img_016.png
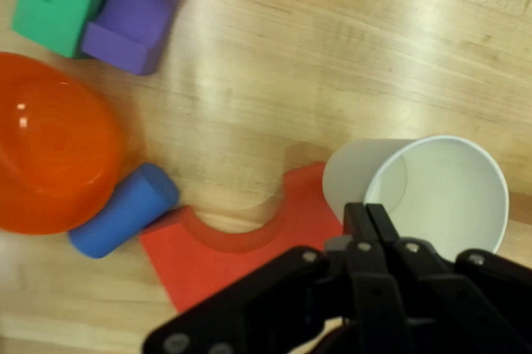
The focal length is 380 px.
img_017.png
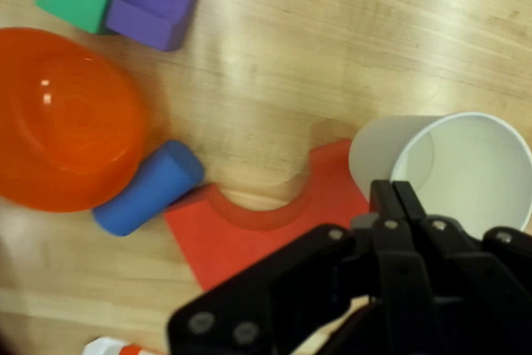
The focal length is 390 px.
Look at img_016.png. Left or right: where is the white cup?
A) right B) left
A
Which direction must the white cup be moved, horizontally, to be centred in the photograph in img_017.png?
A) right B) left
B
